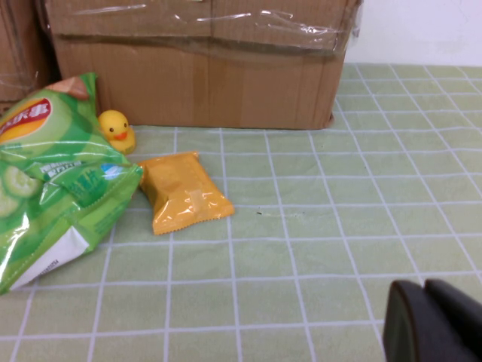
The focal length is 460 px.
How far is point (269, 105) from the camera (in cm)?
48.1
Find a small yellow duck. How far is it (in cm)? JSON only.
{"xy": [119, 133], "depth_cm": 43.3}
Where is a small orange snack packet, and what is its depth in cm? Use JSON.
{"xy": [184, 197], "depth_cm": 37.8}
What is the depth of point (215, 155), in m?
0.462
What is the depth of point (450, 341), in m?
0.086
